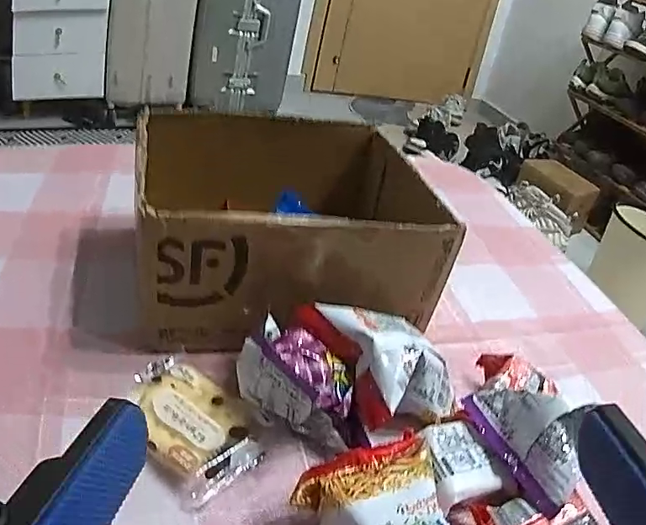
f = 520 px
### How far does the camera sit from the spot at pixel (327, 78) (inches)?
Around 127.8 in.

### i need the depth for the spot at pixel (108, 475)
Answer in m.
It's roughly 0.090 m from the lens.

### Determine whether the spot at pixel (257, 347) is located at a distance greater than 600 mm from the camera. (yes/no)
no

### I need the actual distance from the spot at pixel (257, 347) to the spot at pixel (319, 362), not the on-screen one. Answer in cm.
Looks like 4.1 cm.

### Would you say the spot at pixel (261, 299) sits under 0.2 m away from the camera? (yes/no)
no

